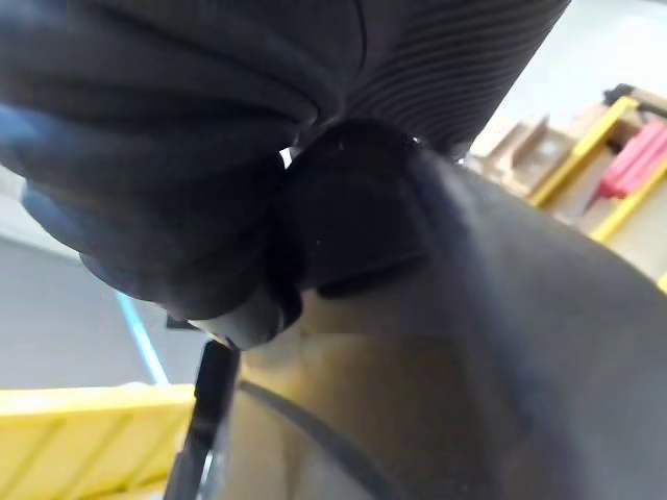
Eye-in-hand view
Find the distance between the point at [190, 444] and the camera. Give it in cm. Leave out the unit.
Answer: 13.3
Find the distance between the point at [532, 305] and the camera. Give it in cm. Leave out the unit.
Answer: 6.0
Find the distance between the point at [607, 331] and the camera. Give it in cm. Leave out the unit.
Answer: 6.1
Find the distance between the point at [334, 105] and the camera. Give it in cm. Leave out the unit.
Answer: 6.2
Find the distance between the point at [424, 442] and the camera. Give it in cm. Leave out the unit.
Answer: 5.7
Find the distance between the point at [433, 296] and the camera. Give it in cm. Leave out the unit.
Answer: 6.4
